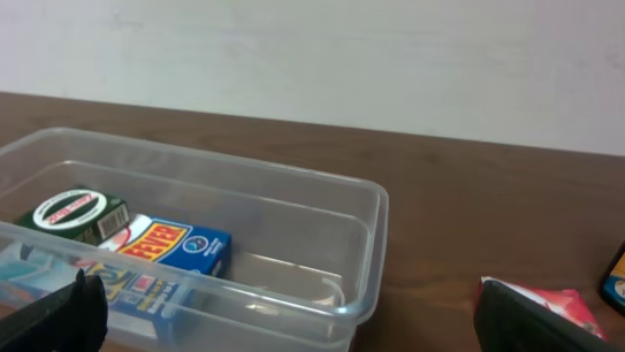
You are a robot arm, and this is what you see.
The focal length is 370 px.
### The point at (187, 346) — depth?
About 239 mm.

### distance camera the point at (258, 140)
Close to 558 mm.

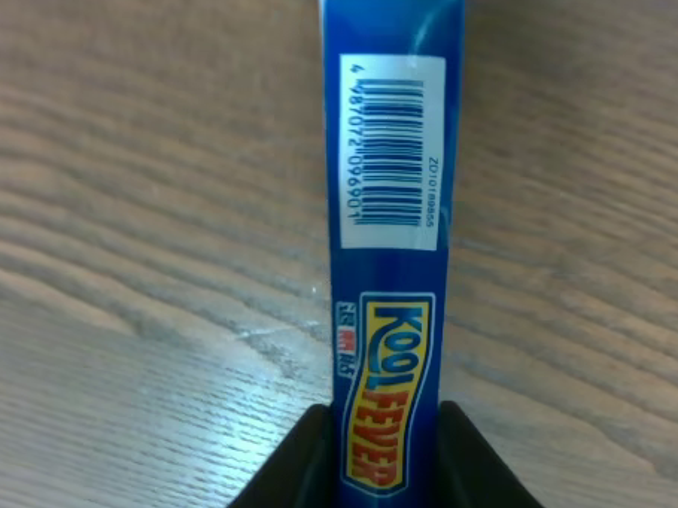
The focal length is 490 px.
### The point at (119, 268) — depth?
About 198 mm.

### distance camera the point at (401, 142)
Close to 74 mm.

